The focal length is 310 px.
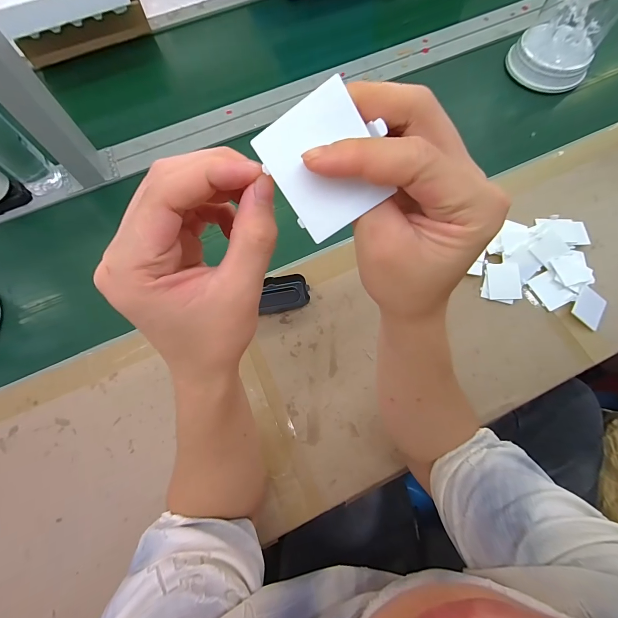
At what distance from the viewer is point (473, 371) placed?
45.0 centimetres

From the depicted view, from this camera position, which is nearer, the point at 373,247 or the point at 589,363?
the point at 373,247

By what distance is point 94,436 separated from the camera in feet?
1.41

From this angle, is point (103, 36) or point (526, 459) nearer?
point (526, 459)

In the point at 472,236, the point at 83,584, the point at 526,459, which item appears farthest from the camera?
the point at 83,584

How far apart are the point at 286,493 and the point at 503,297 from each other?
1.385 ft

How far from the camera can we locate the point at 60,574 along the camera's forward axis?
0.38 m

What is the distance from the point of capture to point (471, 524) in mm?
263

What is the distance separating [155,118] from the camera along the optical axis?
81.2 cm

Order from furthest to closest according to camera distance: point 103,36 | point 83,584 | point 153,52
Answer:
point 153,52
point 103,36
point 83,584

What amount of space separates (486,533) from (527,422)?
11.45 inches

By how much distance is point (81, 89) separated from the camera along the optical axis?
0.71 m

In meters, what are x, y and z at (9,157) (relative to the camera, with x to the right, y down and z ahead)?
(-0.490, -0.248, 0.508)

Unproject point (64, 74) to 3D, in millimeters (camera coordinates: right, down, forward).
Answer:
(-534, -512, 680)

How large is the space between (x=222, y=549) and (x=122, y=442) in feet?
0.83

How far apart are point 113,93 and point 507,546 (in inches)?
41.71

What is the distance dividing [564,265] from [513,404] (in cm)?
23.7

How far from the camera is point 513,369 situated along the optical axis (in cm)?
44.4

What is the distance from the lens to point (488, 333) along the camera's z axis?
463 millimetres

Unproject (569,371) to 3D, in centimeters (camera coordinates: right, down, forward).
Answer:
(37.1, 8.9, 44.2)

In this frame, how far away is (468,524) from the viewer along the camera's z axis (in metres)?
0.27

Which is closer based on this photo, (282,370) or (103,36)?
(282,370)

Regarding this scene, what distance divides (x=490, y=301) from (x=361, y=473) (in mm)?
317
